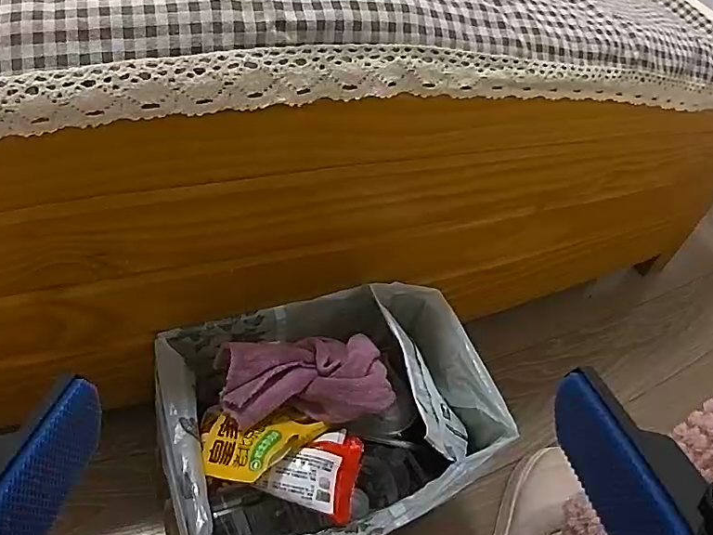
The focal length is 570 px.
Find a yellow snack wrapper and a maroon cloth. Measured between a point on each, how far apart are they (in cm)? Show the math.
Yellow snack wrapper: at (237, 454), depth ≈ 38.2 cm
Maroon cloth: at (330, 379), depth ≈ 41.9 cm
Gap in the image plane ≈ 8.2 cm
Depth gap = 41.9 - 38.2 = 3.7 cm
Total distance = sqrt(gap in the image plane^2 + depth gap^2) = sqrt(8.2^2 + 3.7^2) = 9.0 cm
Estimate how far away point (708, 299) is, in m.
0.912
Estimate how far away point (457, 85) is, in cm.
38.0
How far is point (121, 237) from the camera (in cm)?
35.8
